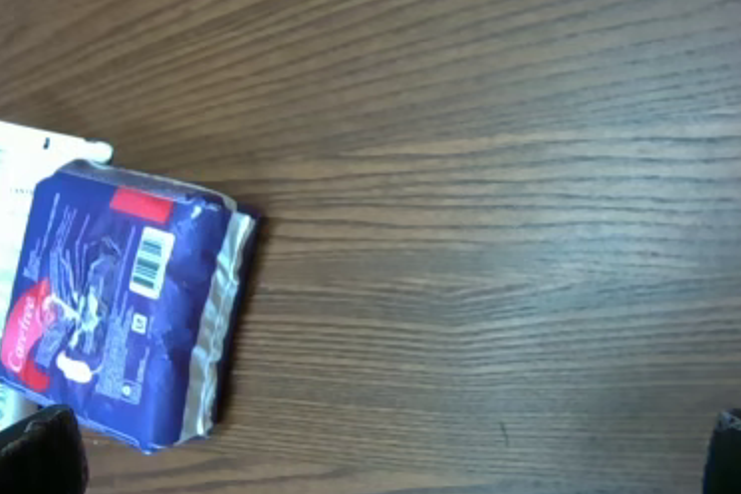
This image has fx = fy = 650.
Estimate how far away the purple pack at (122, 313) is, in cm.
32.9
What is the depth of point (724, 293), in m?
0.275
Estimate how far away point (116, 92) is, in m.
0.414
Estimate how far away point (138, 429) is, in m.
0.314
